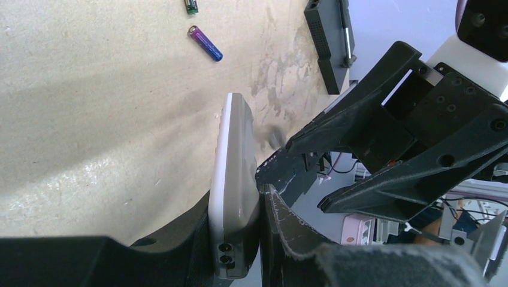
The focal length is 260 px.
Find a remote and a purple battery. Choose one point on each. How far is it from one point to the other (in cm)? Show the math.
Remote: pixel (236, 150), depth ~ 13.3 cm
Purple battery: pixel (205, 43), depth ~ 25.2 cm
Difference in the image plane ~ 11.1 cm
Depth difference = 25.2 - 13.3 = 11.9 cm
Straight-line distance = sqrt(difference in the image plane**2 + depth difference**2) = sqrt(11.1**2 + 11.9**2) = 16.3 cm
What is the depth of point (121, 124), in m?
0.200
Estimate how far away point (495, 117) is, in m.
0.151
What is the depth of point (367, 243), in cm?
84.4
